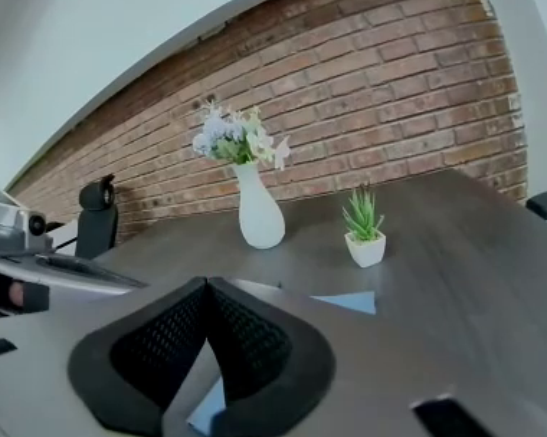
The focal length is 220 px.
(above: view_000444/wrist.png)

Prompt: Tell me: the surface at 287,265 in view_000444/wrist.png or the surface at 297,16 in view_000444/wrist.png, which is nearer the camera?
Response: I'd say the surface at 287,265 in view_000444/wrist.png.

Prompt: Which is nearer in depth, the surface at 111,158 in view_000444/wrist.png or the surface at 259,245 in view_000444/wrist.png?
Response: The surface at 259,245 in view_000444/wrist.png is closer to the camera.

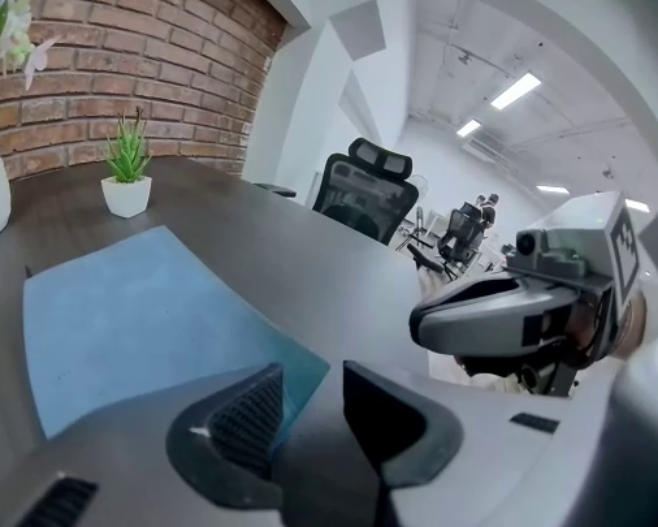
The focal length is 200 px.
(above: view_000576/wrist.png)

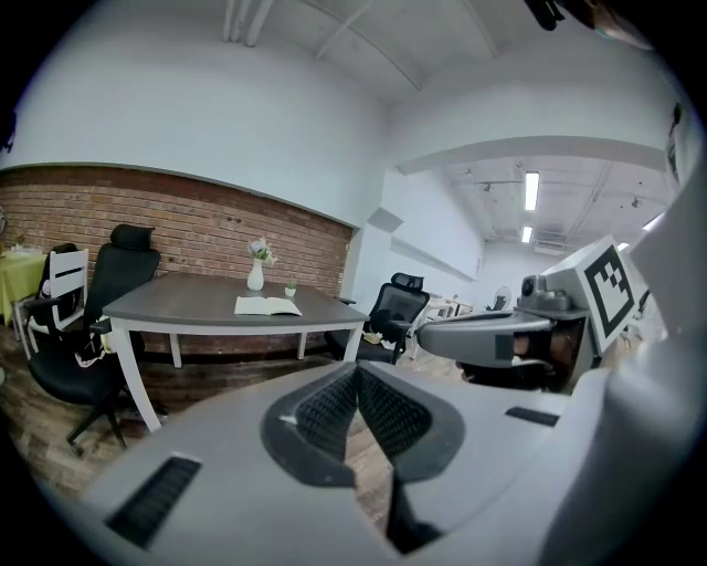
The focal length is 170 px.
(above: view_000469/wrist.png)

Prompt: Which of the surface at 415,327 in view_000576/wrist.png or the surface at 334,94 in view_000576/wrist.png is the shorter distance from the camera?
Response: That would be the surface at 415,327 in view_000576/wrist.png.

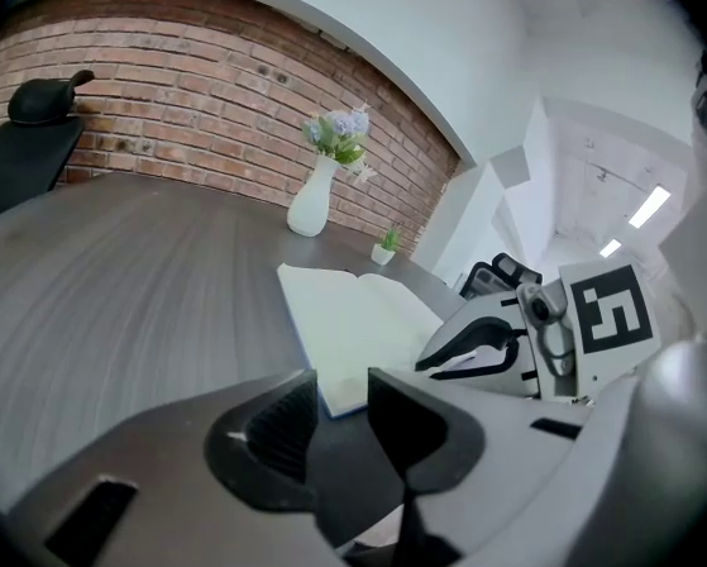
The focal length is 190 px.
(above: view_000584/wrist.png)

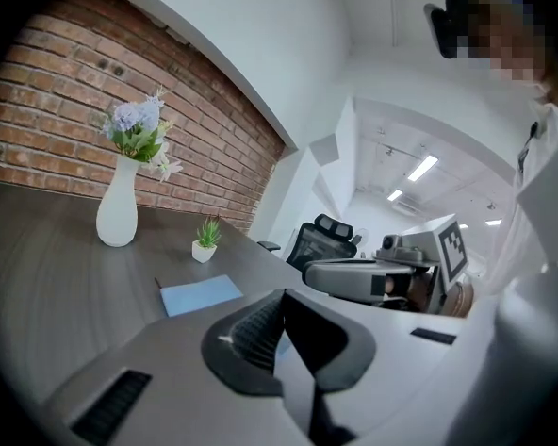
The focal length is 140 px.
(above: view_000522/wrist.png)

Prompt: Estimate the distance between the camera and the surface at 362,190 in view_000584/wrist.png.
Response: Approximately 84.8 centimetres.

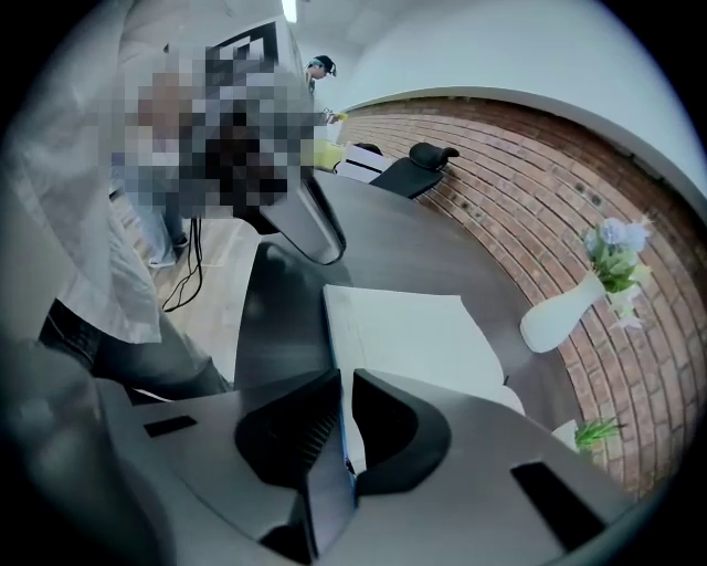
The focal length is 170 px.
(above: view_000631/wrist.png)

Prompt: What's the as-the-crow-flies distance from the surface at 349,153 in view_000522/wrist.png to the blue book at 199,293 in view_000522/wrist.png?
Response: Looks like 299.9 centimetres.

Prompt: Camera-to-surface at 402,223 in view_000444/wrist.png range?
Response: The depth is 46.8 centimetres.

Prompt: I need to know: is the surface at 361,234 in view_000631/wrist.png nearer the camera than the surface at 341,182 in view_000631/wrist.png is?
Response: yes

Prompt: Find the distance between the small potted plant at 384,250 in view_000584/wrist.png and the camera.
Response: I'd estimate 53.6 centimetres.

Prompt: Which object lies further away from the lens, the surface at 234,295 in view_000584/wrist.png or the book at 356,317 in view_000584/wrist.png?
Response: The book at 356,317 in view_000584/wrist.png is the more distant one.

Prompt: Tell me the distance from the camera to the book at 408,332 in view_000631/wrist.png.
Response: 17.4 centimetres from the camera.

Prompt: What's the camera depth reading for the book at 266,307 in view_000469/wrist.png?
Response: Looks like 74.2 centimetres.

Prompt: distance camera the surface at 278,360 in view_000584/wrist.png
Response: Around 14.9 centimetres.

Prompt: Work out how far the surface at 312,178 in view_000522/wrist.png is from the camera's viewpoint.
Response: The surface at 312,178 in view_000522/wrist.png sits about 132.1 centimetres away.

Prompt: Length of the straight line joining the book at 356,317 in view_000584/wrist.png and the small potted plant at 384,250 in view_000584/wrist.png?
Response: 32.8 centimetres or so.

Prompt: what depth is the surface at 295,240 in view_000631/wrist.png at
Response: That's 11.3 centimetres.

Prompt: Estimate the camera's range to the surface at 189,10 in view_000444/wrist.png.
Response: 47.1 centimetres, roughly.

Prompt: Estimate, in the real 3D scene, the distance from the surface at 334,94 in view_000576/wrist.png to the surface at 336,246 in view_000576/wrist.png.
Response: 106.6 centimetres

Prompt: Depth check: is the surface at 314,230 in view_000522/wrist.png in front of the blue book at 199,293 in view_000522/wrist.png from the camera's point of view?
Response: no

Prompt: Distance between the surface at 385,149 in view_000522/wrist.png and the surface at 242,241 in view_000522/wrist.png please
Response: approx 376.2 centimetres

